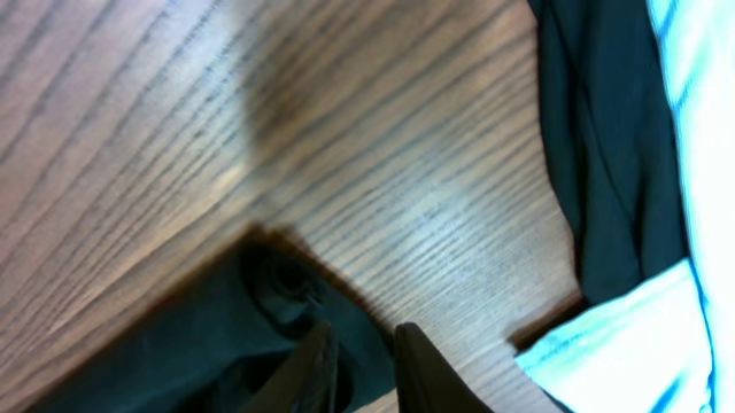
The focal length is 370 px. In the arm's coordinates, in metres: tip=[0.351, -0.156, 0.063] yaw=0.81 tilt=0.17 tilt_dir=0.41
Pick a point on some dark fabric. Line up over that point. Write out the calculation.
Dark fabric: at (605, 115)
Going straight down, the gripper lands at: (338, 210)
Offset right in the image ≈ 0.097 m
Offset up in the image ≈ 0.041 m
Image right, in the arm's axes = (cos(yaw), sin(yaw)) = (cos(0.81), sin(0.81)) = (0.689, 0.724)
Image up, in the arm's axes = (-sin(yaw), cos(yaw)) = (-0.724, 0.689)
Move = offset right × image right + offset up × image up = 0.097 × (0.689, 0.724) + 0.041 × (-0.724, 0.689) = (0.037, 0.098) m
New position = tip + move = (0.351, -0.156) + (0.037, 0.098) = (0.388, -0.058) m
Distance to move = √(0.037² + 0.098²) = 0.105 m
Lined up to begin with (within 0.02 m)? 0.105 ≥ 0.02, so no
